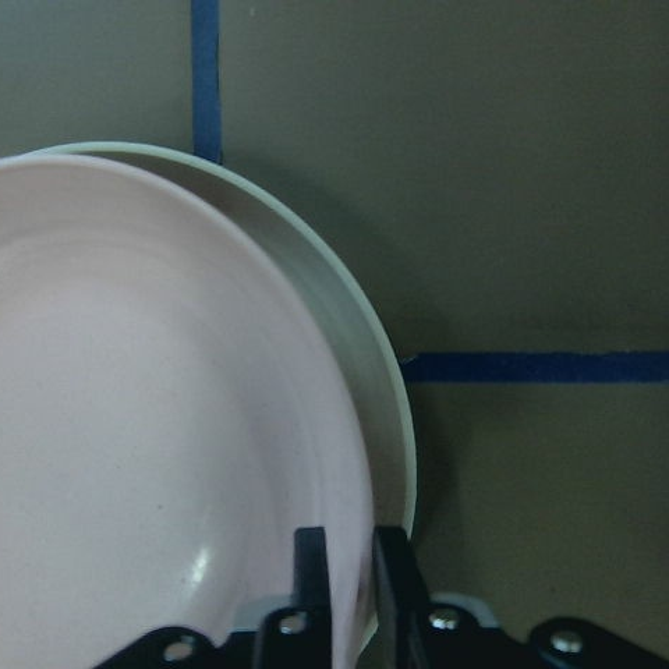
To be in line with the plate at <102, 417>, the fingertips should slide 7.6 cm left.
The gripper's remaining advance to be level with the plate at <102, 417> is 5.3 cm.
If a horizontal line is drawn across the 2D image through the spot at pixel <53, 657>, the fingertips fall above it.
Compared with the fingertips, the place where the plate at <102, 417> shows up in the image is higher.
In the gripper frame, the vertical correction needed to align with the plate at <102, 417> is 2.6 cm up.
